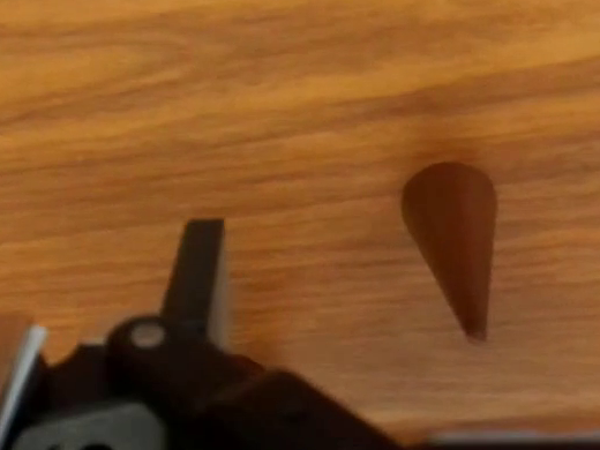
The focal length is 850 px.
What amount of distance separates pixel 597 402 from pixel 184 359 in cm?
16.5

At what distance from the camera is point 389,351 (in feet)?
0.794

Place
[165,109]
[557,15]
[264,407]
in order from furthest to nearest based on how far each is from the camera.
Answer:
[165,109], [557,15], [264,407]

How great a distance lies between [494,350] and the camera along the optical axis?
0.237m

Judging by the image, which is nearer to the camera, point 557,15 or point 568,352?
point 557,15

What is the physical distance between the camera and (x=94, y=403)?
4.30 inches

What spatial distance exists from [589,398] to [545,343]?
0.81 inches

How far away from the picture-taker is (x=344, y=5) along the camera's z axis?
0.695 feet

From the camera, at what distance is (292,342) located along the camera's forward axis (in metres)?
0.245

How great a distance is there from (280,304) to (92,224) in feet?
0.190

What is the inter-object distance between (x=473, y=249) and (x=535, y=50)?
0.196 ft

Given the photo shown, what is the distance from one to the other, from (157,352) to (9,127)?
0.477 ft

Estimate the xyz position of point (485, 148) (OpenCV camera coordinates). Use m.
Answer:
(0.048, -0.020, 0.219)

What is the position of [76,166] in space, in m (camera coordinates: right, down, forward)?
(-0.062, -0.016, 0.237)

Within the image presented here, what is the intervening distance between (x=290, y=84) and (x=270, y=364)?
8.2 cm

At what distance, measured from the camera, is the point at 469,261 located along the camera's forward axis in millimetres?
178

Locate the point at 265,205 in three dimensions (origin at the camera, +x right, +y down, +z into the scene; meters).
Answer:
(-0.009, -0.005, 0.233)

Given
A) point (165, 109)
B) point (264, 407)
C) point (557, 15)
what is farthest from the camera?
point (165, 109)

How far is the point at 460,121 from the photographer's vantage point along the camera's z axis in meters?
0.218

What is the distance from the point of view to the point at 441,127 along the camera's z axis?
0.219 meters

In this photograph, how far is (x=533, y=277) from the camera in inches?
9.01

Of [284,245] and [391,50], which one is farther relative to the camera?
[284,245]

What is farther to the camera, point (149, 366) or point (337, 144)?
point (337, 144)
